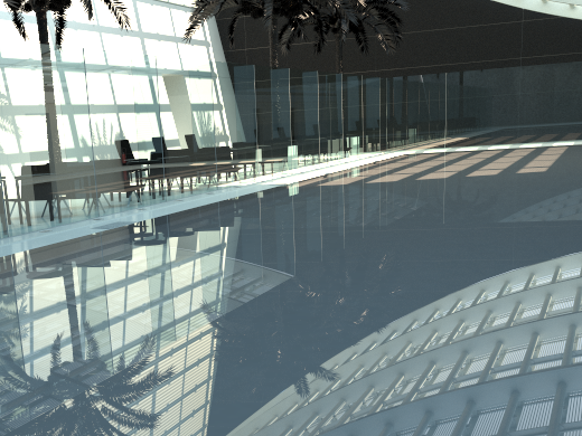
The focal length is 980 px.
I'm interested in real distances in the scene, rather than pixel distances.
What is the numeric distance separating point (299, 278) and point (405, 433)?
4.73m

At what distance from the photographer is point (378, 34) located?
36.9 m

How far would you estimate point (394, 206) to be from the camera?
52.5 feet

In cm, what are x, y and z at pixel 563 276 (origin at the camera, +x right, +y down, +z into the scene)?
(222, 50, 838)

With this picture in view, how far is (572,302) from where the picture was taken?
7.24 meters

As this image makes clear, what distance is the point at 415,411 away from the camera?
15.2ft

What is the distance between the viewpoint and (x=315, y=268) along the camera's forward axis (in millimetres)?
9594

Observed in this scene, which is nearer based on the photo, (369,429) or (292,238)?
(369,429)

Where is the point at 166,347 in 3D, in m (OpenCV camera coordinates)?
(-0.81, 0.82, 6.35)

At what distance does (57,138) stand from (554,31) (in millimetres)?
27096

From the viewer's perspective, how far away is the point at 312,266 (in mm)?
9752

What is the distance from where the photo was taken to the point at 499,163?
26.7 m

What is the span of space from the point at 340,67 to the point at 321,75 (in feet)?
24.9

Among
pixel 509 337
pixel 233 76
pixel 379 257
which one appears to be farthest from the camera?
pixel 233 76

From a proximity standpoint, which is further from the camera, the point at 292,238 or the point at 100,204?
the point at 100,204

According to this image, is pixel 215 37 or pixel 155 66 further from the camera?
pixel 215 37

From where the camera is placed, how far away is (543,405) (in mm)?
4669

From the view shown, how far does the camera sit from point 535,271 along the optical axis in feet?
28.7

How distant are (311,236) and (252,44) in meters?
30.5

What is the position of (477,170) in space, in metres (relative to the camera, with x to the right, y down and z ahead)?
(4.31, -1.00, 24.34)

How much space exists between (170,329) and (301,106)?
21.9 metres

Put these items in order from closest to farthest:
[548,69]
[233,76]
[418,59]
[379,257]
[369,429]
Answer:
[369,429], [379,257], [233,76], [548,69], [418,59]

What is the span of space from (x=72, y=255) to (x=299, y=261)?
3155mm
